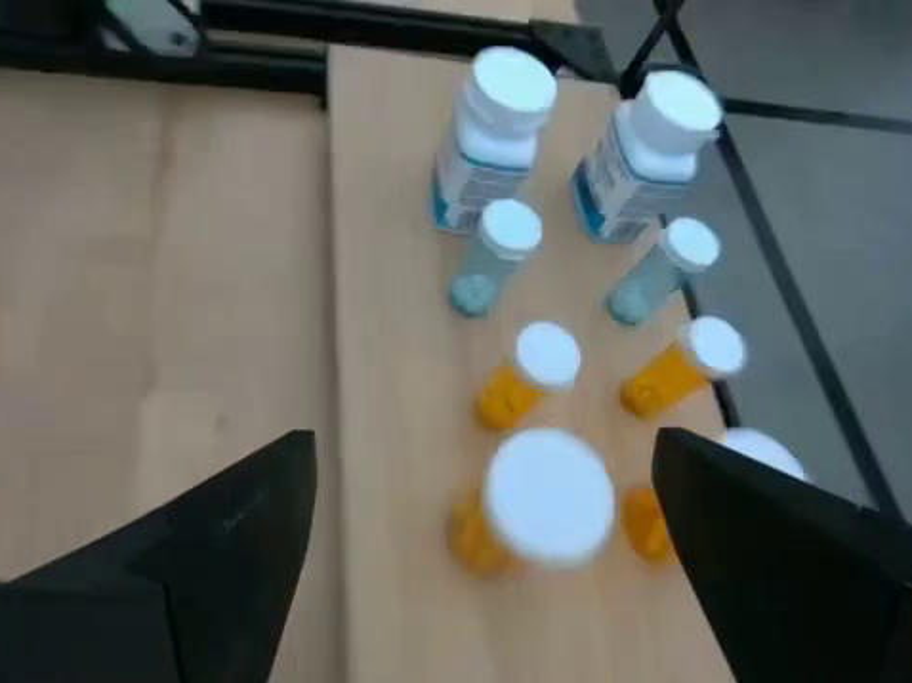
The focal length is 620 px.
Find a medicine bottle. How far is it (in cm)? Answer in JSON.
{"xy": [508, 94], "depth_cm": 26.2}
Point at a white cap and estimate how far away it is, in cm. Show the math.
Location: (550, 502)
Endpoints: (484, 483), (615, 510)
Apparent span = sqrt((615 - 484)^2 + (510 - 483)^2) = 134 px
Actual span: about 4.4 cm
Distance from the camera = focal length * actual span / apparent span = 620 * 4.4 / 134 = 20.4 cm
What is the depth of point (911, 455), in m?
1.476
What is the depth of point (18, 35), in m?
0.352
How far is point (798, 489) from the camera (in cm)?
7.8
